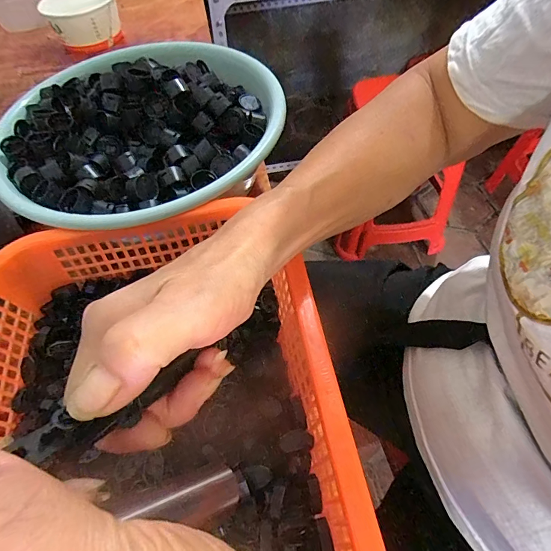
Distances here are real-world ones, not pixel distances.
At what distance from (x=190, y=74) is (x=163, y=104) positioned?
0.162 ft

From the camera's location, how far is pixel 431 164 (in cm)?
29.4

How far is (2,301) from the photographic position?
292 millimetres

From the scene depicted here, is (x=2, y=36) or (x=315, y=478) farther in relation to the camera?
(x=2, y=36)

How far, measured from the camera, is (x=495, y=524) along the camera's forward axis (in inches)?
10.71

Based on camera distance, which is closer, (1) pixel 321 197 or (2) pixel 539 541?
(1) pixel 321 197

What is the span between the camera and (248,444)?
9.96 inches

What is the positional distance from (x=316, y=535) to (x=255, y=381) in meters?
0.099

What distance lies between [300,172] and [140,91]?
0.243 m

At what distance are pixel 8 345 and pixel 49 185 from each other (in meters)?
0.144

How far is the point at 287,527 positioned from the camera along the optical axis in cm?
22.8

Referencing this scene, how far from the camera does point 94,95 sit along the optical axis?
15.12 inches

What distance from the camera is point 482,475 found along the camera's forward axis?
27.6 centimetres

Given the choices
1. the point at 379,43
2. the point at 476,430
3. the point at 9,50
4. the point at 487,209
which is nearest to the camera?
the point at 476,430

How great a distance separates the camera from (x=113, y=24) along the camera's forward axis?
25.61 inches

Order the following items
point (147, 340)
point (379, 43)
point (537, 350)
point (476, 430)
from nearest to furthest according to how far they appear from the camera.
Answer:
point (147, 340) → point (537, 350) → point (476, 430) → point (379, 43)

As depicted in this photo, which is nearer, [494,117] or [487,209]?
[494,117]

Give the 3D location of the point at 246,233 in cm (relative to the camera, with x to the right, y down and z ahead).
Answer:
(-1.6, -2.3, 19.8)

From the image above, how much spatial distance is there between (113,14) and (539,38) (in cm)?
68.7

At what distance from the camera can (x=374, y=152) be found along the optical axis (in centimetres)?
25.8

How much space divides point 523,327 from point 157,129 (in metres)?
0.353

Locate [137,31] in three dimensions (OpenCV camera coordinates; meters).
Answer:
(-0.265, -0.467, 0.701)

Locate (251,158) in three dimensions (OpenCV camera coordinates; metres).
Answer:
(-0.022, -0.106, 0.337)
